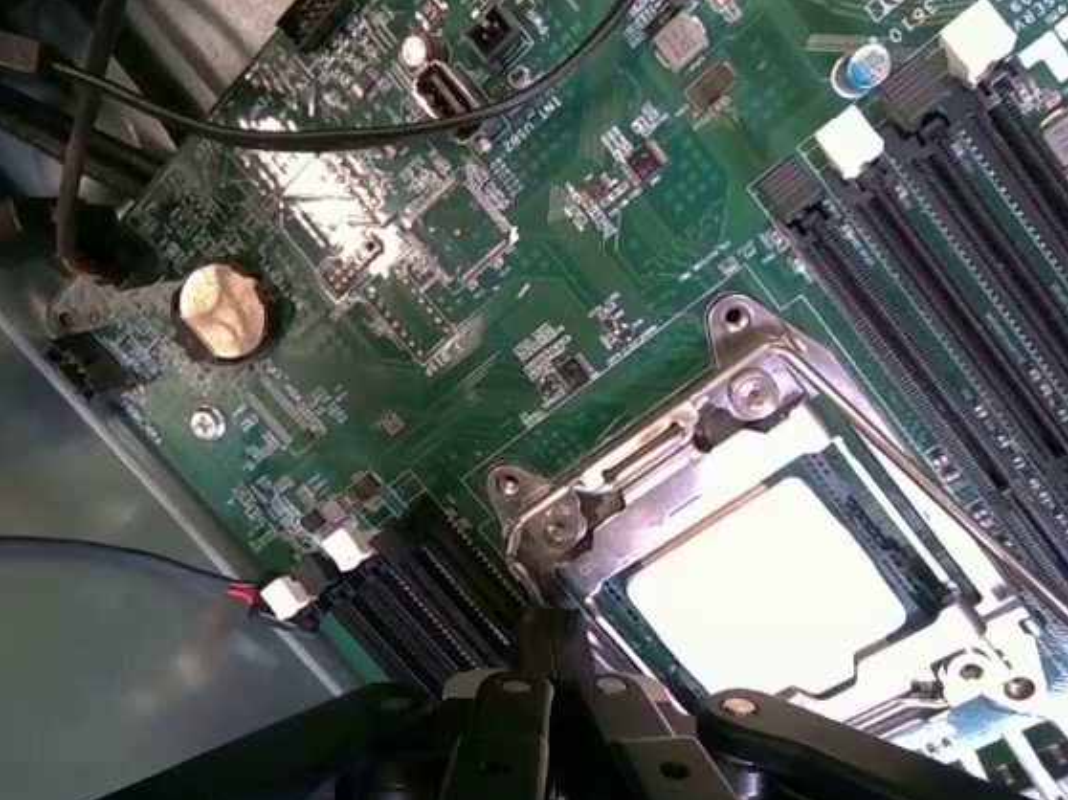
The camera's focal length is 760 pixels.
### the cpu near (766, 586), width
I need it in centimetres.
4.3 centimetres.

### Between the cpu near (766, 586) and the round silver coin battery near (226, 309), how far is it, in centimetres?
12.3 centimetres.

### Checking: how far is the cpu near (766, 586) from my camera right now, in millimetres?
148 millimetres.

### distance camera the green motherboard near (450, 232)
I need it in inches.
5.8 inches.

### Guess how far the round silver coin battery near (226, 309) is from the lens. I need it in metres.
0.158 metres.

